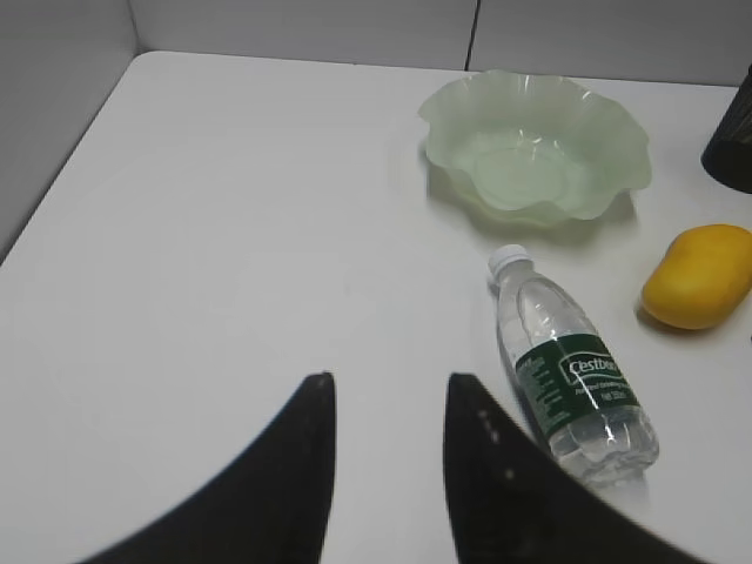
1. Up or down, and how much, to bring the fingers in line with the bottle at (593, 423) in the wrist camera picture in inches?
5.5 in down
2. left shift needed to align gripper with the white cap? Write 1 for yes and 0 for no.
0
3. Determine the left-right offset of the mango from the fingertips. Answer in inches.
9.0 in to the right
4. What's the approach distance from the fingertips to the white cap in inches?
12.7 in
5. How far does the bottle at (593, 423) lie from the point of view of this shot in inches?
13.5 in
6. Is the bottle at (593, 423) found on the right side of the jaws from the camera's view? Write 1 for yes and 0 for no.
1
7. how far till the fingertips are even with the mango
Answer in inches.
11.3 in
